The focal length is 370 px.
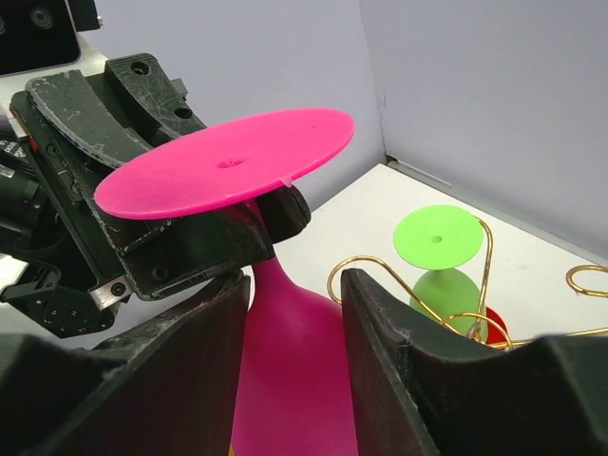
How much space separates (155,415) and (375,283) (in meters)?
0.077

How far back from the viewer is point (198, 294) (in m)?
0.107

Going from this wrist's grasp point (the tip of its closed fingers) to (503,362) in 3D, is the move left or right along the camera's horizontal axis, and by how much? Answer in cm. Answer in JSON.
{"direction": "right", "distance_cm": 2.4}

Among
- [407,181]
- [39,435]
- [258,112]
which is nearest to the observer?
[39,435]

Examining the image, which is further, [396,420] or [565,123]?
[565,123]

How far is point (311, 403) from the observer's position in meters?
0.139

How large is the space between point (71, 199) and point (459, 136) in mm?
764

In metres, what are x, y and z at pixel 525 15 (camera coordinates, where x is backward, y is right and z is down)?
(-0.517, 0.314, -0.293)

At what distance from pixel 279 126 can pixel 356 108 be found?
0.825 m

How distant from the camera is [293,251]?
85.7 cm

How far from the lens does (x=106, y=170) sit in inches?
5.97

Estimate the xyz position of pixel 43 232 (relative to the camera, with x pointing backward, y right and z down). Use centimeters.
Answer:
(-22.3, -15.6, 0.4)

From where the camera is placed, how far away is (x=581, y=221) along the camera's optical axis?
0.653 m

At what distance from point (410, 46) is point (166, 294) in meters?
0.734

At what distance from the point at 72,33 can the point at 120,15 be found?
46.4cm

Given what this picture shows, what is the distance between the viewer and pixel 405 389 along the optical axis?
6.4 centimetres

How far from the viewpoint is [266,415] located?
14.0 centimetres

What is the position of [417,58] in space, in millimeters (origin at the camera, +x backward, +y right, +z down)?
(-727, 228, -327)

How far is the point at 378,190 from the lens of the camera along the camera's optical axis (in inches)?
36.43

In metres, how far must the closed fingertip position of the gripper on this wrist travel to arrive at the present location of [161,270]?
0.056

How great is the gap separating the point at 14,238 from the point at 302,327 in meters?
0.191

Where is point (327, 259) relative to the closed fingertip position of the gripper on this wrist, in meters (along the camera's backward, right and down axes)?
(-0.660, 0.058, 0.056)

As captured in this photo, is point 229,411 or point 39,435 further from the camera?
point 229,411

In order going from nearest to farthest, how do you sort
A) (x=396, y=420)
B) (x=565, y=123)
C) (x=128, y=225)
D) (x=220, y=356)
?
1. (x=396, y=420)
2. (x=220, y=356)
3. (x=128, y=225)
4. (x=565, y=123)

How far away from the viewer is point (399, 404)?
6.7cm

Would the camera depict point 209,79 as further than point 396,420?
Yes

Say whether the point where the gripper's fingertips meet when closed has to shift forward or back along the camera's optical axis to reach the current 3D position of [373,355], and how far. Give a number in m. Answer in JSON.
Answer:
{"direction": "back", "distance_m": 0.060}
